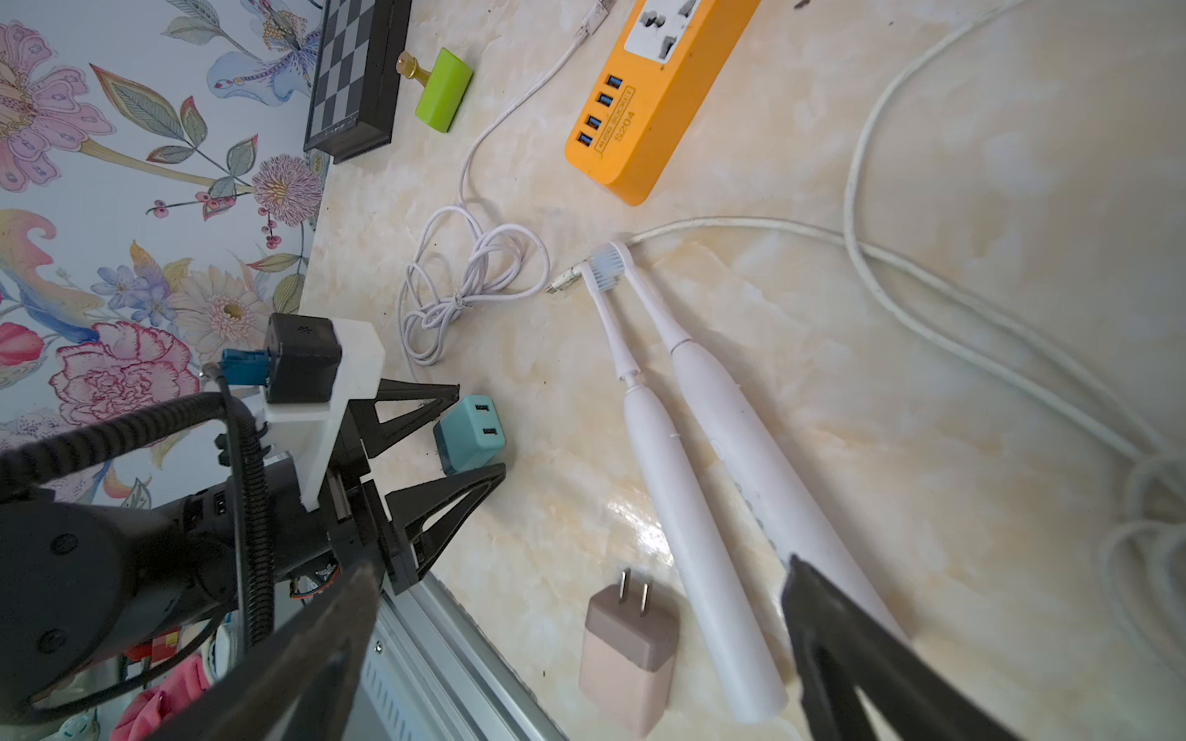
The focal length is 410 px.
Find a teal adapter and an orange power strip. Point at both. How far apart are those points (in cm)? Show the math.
Teal adapter: at (467, 433), depth ≈ 27.8 cm
Orange power strip: at (677, 39), depth ≈ 20.7 cm
Gap in the image plane ≈ 23.2 cm
Depth gap = 27.8 - 20.7 = 7.1 cm
Straight-line distance = √(gap in the image plane² + depth gap²) = √(23.2² + 7.1²) = 24.3 cm
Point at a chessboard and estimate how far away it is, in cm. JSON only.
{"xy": [364, 26], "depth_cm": 44.8}
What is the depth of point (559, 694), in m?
0.250
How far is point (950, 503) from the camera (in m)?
0.150
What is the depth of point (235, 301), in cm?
59.1
